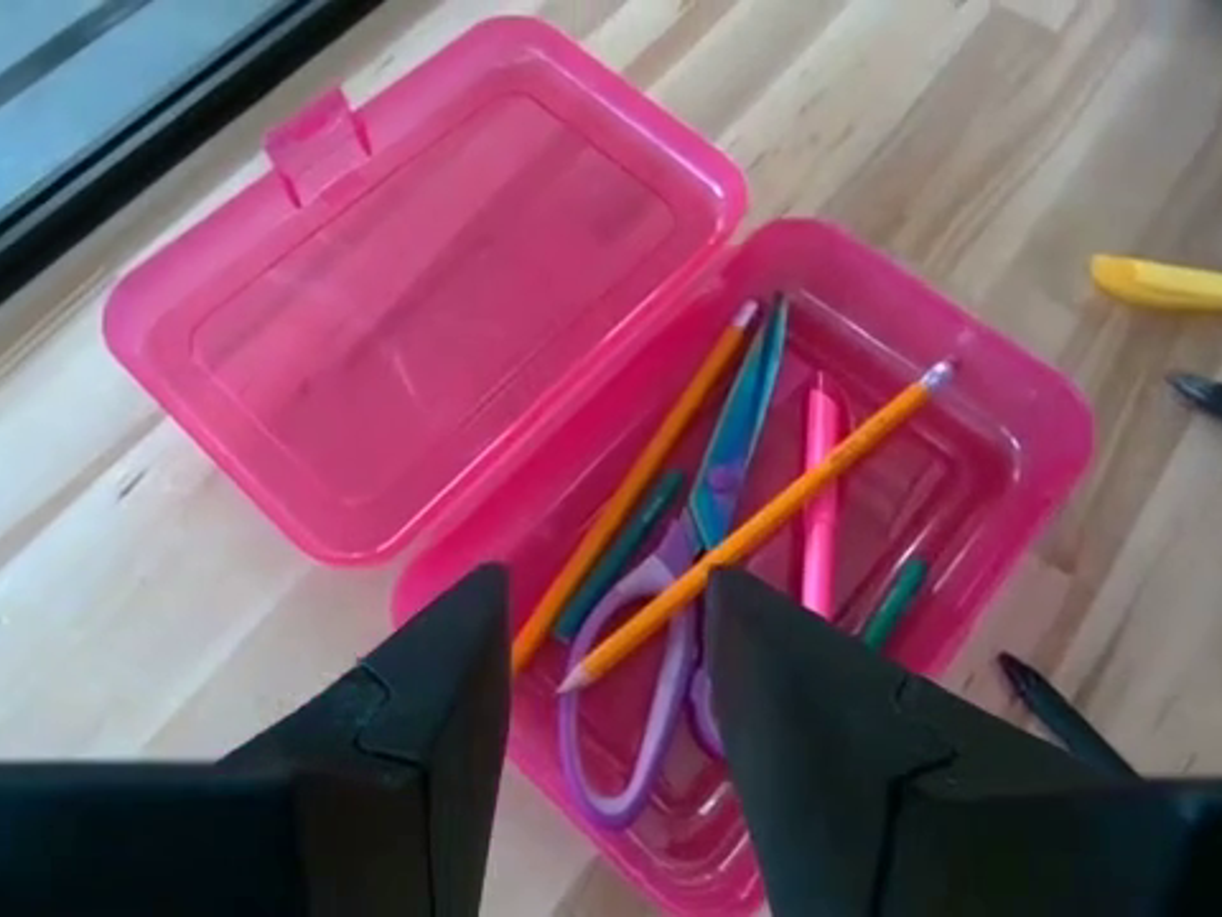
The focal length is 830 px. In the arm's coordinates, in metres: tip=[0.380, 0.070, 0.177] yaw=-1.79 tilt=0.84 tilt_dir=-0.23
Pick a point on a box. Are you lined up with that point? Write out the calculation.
Box: pixel (566, 436)
Going straight down, the gripper lands at: (574, 781)
Offset right in the picture: about -0.001 m
Offset up in the picture: about 0.121 m
Picture right, in the arm's axes = (cos(yaw), sin(yaw)) = (cos(-1.79), sin(-1.79)) = (-0.217, -0.976)
Picture up, in the arm's axes = (-sin(yaw), cos(yaw)) = (0.976, -0.217)
Move = offset right * picture right + offset up * picture up = -0.001 * (-0.217, -0.976) + 0.121 * (0.976, -0.217) = (0.118, -0.025) m
Target = tip + move = (0.380, 0.070) + (0.118, -0.025) = (0.498, 0.045) m
Length of the move = sqrt(0.118^2 + (-0.025)^2) = 0.121 m
Lined up (within 0.02 m)? 0.121 >= 0.02, so no
